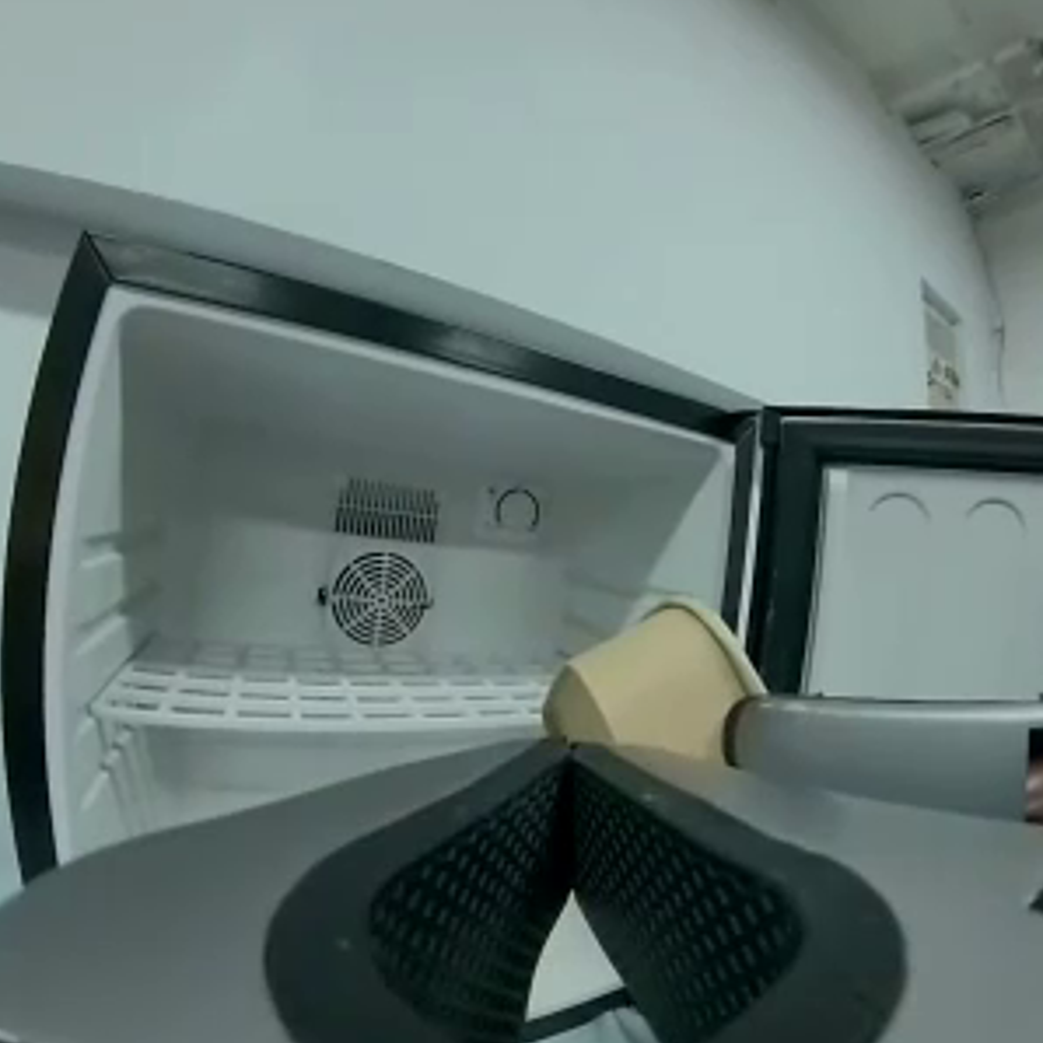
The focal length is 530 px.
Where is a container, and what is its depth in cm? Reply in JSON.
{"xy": [652, 698], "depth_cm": 13.8}
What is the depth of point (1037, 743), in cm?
8.3
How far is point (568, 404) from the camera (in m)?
0.29
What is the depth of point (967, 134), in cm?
180.7
